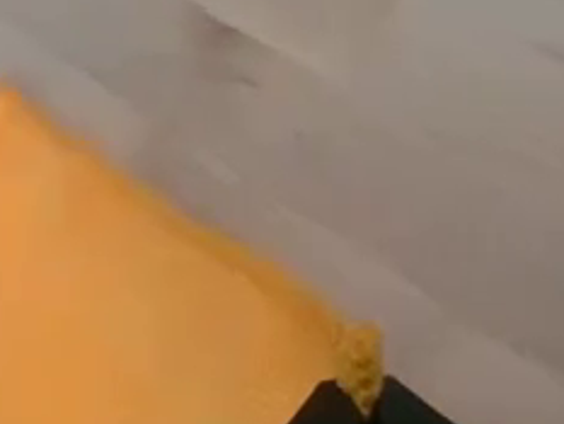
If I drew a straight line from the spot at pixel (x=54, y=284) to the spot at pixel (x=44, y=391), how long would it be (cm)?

4

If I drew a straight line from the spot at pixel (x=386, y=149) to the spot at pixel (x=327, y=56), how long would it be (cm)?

5

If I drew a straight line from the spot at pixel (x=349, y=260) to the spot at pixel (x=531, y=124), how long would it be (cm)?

8

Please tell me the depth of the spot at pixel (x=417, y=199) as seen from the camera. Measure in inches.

11

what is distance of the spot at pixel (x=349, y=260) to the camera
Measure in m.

0.27

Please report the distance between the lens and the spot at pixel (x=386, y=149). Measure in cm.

28

